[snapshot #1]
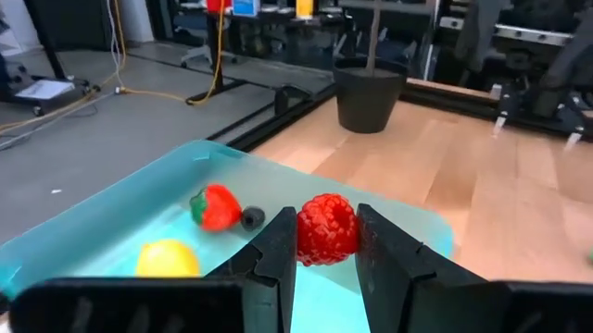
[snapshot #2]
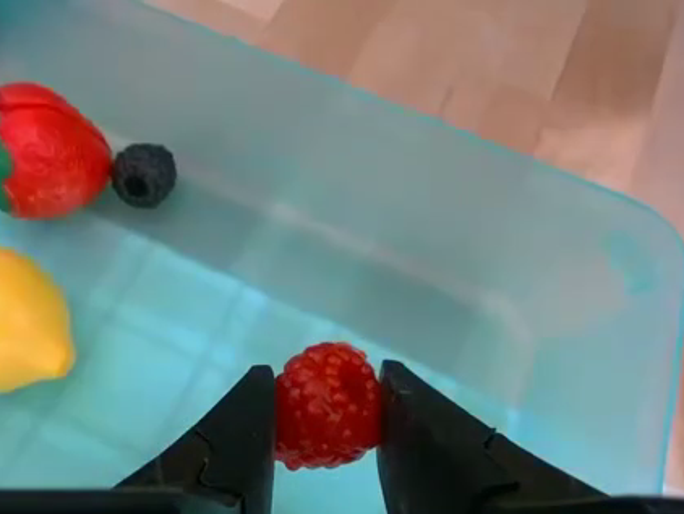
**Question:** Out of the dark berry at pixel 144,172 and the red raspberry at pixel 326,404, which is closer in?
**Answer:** The red raspberry is in front.

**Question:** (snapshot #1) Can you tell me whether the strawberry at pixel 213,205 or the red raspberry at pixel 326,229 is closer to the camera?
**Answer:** That's the red raspberry.

